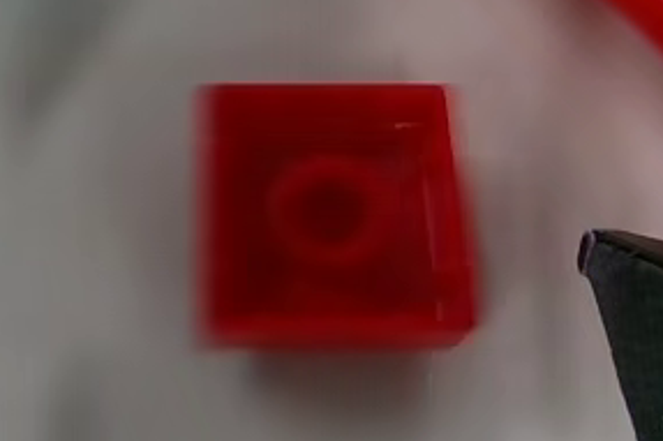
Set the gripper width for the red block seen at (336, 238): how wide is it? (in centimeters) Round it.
3
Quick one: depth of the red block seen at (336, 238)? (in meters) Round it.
0.12
